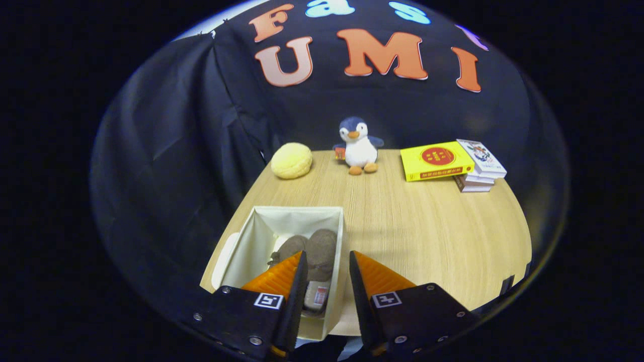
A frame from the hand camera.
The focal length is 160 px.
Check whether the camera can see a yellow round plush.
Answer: yes
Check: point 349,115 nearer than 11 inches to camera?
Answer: no
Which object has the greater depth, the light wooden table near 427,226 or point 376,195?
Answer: I'd go with point 376,195.
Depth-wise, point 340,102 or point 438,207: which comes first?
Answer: Point 438,207.
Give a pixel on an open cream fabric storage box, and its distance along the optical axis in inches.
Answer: 251,242, 12 inches
